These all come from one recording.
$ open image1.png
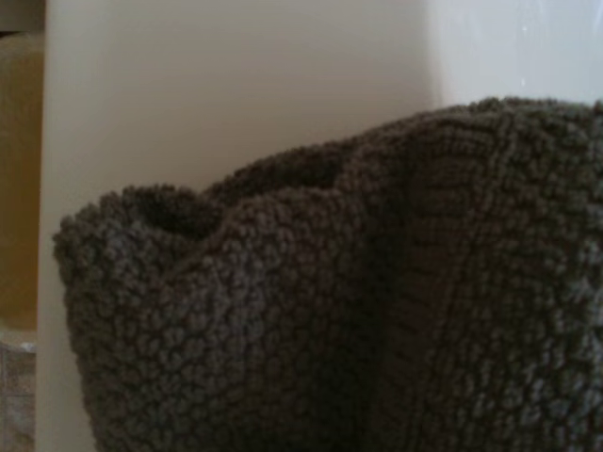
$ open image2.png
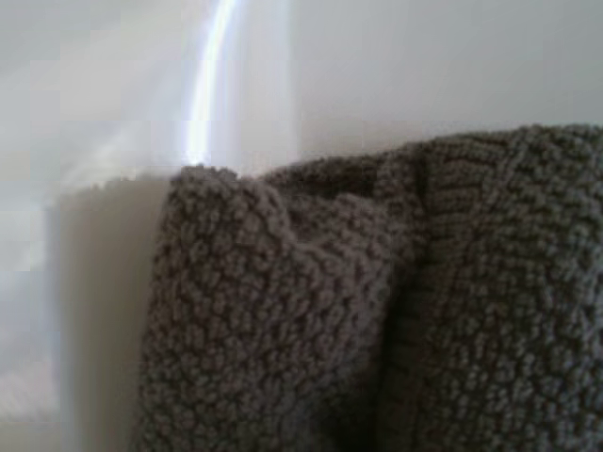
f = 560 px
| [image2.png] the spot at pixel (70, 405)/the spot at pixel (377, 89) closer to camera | The spot at pixel (70, 405) |
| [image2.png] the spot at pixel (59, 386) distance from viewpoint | 13.6 cm |
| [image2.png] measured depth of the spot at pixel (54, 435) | 13.5 cm |
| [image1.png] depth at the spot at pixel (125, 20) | 14.9 cm |
